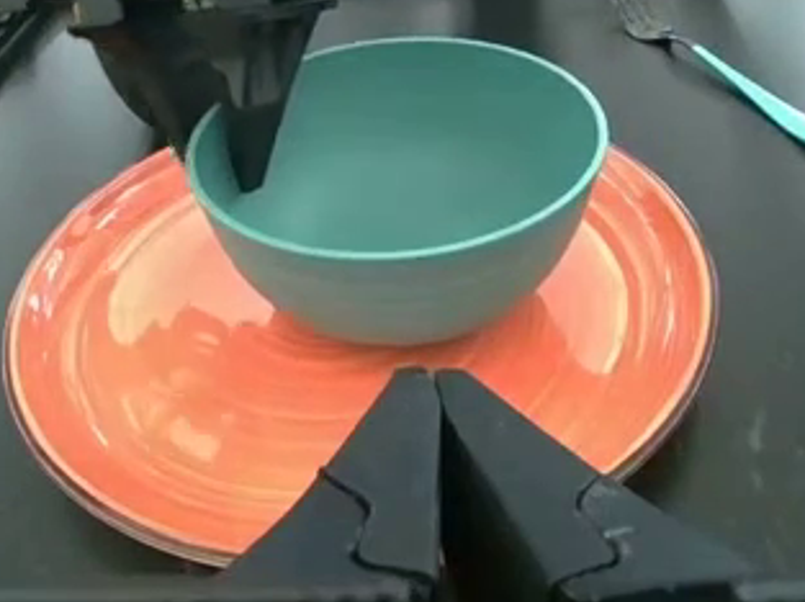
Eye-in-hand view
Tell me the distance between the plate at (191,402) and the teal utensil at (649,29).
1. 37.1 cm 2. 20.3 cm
1.
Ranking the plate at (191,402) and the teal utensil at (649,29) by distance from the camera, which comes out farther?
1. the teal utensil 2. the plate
1.
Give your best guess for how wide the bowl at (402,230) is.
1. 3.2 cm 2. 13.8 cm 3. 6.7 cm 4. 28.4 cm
2.
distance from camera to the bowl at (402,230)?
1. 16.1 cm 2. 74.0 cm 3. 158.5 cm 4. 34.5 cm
4.
